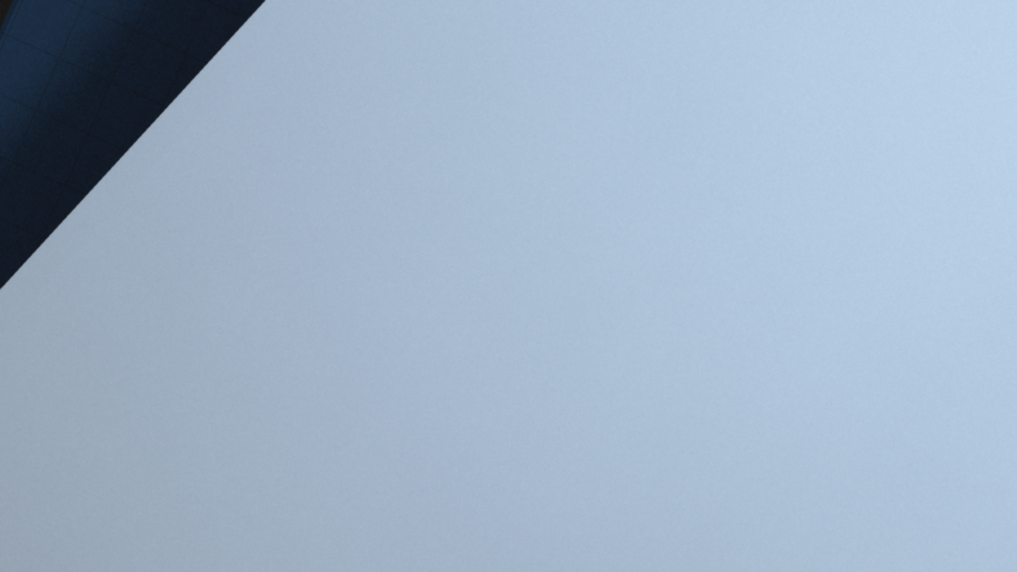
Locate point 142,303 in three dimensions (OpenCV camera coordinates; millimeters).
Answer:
(-49, 2, 324)

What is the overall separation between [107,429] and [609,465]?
6.7cm

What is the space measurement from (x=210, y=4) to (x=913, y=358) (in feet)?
1.548

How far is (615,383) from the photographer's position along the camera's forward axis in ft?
1.063

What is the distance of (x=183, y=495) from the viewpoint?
325 mm

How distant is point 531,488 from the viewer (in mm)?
325

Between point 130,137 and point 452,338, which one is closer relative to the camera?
point 452,338

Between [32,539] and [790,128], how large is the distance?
0.379 feet

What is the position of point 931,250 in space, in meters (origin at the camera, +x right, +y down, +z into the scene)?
(0.057, -0.005, 0.323)

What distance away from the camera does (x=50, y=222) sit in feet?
2.505

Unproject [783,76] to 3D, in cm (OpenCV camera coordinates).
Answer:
(3.7, -2.8, 32.3)

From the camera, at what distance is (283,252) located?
32.3 centimetres

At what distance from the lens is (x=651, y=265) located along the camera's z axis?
0.324 meters

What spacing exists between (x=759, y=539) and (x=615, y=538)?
0.063 ft

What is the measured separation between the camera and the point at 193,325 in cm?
32.4

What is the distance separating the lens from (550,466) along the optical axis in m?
0.324

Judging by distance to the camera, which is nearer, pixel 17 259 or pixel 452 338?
pixel 452 338

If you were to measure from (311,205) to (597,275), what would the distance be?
0.039m

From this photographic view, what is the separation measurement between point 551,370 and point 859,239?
4.5 centimetres

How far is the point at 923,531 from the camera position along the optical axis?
1.065 feet

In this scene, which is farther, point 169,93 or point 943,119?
point 169,93
